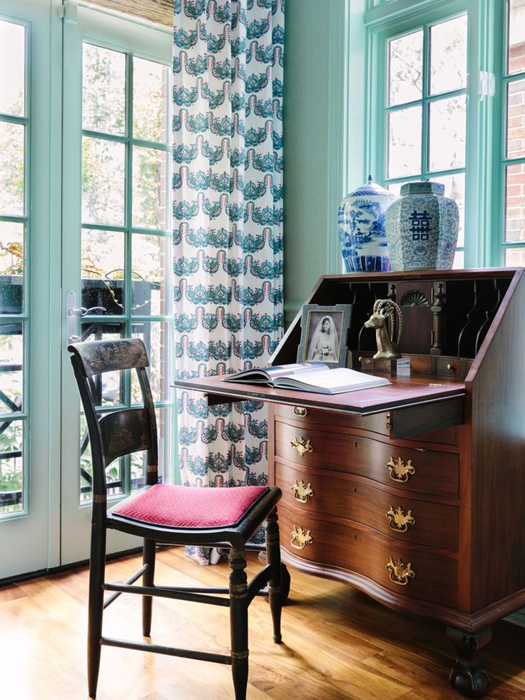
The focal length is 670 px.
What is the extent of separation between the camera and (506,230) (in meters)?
2.32

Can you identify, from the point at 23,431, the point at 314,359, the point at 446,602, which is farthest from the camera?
the point at 23,431

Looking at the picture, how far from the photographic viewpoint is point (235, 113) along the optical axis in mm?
2732

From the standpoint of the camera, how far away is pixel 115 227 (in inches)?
110

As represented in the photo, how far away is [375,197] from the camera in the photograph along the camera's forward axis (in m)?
2.32

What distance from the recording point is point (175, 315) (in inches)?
111

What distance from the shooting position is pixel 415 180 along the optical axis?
8.57 ft

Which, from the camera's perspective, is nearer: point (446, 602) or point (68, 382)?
point (446, 602)

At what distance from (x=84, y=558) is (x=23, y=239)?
131cm

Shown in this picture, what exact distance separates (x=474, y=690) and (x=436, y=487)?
0.54m

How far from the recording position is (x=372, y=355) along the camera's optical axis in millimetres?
2346

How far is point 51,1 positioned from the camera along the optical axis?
102 inches

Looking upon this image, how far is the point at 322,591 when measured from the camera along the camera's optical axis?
2.49 metres

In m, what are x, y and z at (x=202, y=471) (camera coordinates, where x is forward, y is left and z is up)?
(2.75, 0.25, -0.50)

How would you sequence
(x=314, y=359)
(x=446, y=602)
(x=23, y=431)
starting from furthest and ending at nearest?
(x=23, y=431), (x=314, y=359), (x=446, y=602)

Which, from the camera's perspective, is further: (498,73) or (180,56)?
(180,56)

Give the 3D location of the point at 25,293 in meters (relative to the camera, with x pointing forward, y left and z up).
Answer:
(2.59, 0.92, 0.22)

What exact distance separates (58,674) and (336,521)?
92 cm

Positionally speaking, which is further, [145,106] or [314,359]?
[145,106]

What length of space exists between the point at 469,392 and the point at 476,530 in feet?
1.22

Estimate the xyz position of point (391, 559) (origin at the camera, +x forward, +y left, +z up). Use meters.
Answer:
(1.93, -0.37, -0.61)

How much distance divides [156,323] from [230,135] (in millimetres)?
861

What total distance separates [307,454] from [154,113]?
1.68 meters
